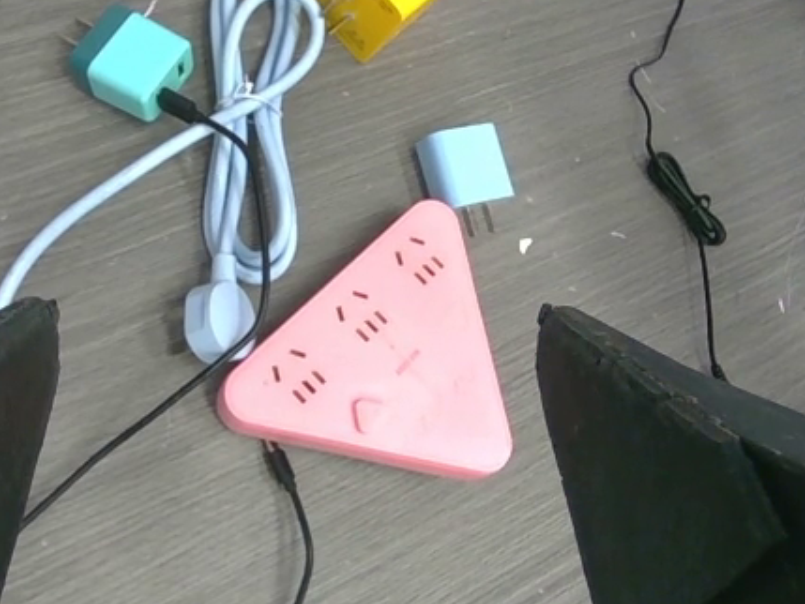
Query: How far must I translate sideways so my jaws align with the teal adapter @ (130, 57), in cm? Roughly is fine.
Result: Something like 8 cm left.
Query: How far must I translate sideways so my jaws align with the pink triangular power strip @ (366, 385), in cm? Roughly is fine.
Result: Something like 3 cm right.
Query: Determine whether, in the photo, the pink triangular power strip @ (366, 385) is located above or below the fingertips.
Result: In the photo, the pink triangular power strip @ (366, 385) is below the fingertips.
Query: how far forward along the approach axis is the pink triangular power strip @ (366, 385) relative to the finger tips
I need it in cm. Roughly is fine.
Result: Approximately 10 cm.
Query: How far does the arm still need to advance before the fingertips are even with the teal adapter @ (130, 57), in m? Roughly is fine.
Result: The teal adapter @ (130, 57): 0.22 m.
